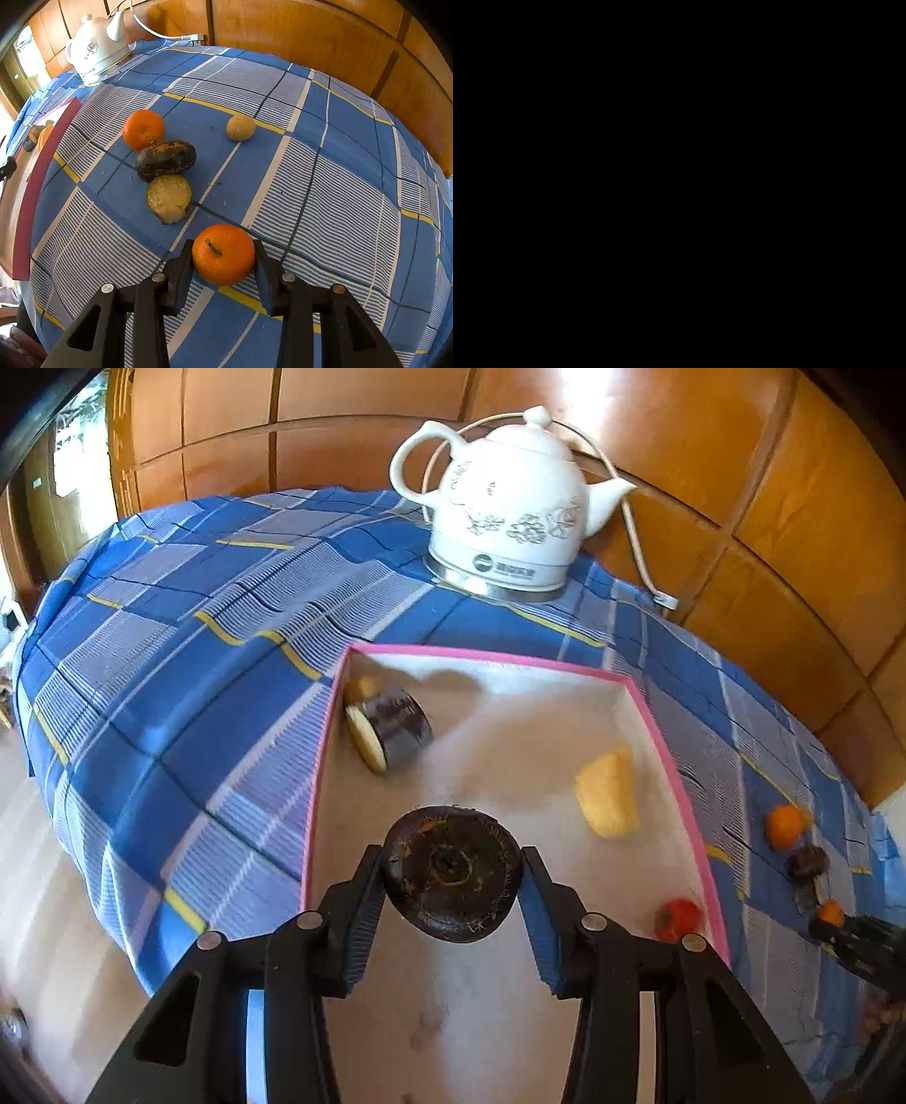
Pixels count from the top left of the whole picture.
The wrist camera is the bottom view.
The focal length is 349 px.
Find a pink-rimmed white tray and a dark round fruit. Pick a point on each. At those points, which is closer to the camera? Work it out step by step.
Pink-rimmed white tray: pixel (509, 755), depth: about 19.4 cm
Dark round fruit: pixel (451, 873), depth: about 10.1 cm
Compare the depths: 10.1 < 19.4
Closer to the camera: dark round fruit
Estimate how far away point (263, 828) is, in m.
0.146
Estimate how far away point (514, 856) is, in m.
0.104
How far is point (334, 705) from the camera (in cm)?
15.9
